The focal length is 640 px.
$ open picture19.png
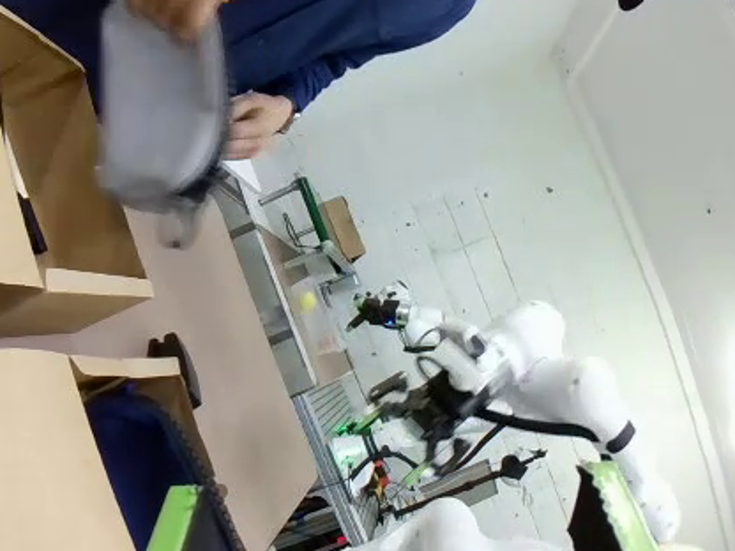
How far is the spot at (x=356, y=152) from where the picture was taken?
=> About 3.57 m.
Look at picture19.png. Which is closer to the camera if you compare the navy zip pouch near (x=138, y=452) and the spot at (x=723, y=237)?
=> The navy zip pouch near (x=138, y=452).
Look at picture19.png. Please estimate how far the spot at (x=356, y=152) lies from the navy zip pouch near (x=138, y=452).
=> About 3.23 m.
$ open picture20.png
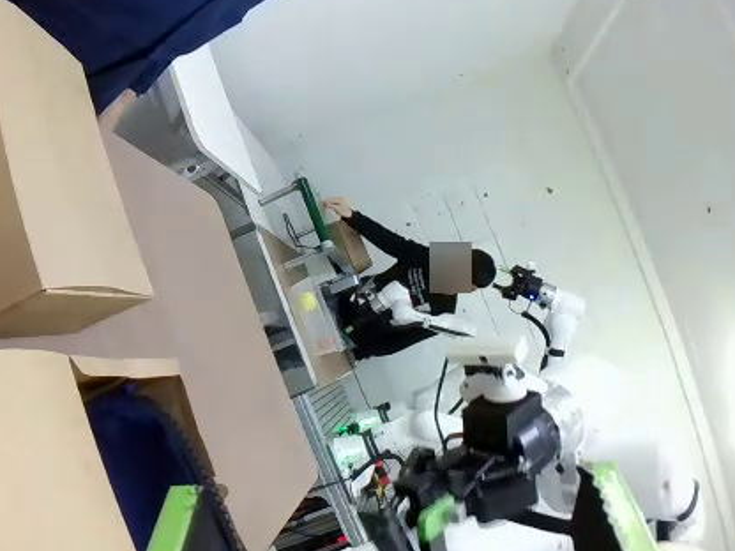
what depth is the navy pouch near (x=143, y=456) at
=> About 0.45 m.
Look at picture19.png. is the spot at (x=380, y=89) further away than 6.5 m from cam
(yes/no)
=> No.
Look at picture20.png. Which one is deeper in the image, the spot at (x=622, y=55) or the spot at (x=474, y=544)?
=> The spot at (x=622, y=55).
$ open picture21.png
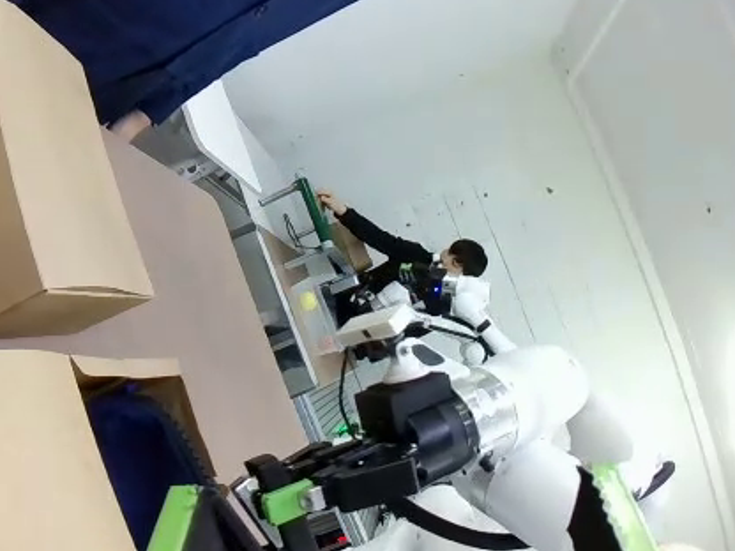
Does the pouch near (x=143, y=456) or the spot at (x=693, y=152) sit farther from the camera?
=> The spot at (x=693, y=152).
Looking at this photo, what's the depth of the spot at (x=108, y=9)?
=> About 0.70 m.
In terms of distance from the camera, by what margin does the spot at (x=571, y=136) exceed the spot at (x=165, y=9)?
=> About 2.86 m.
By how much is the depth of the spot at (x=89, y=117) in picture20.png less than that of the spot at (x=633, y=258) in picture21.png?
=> 2.98 m.
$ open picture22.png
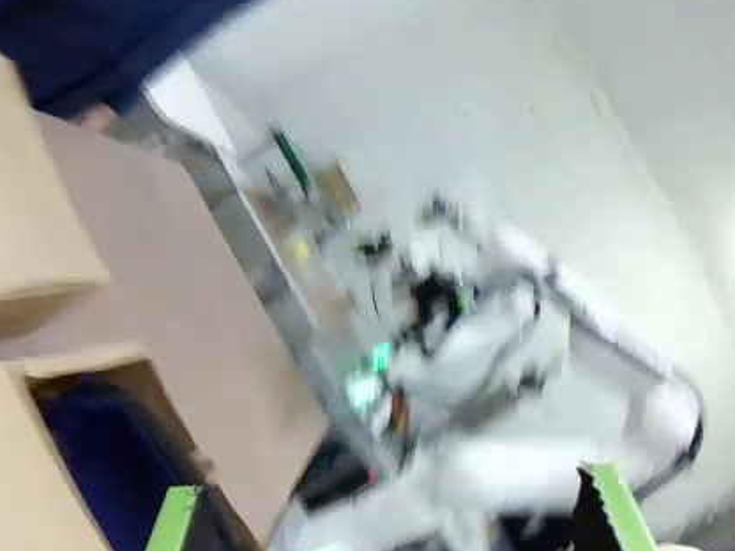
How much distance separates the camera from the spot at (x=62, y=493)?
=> About 0.31 m.
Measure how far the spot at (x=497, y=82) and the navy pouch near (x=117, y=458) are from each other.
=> About 3.37 m.
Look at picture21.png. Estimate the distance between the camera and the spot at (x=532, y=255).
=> About 3.51 m.
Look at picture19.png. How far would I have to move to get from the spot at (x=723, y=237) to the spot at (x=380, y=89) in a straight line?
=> About 1.98 m.
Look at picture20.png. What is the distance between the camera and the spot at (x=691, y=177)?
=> About 2.80 m.
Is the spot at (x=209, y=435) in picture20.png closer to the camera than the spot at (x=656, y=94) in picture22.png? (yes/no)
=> Yes.
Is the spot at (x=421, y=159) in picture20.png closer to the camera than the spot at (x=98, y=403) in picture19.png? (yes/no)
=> No.
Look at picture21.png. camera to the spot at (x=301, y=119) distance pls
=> About 3.42 m.
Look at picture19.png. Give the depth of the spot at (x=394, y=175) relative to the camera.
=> About 3.55 m.
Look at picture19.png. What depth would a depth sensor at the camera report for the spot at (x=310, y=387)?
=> About 2.13 m.
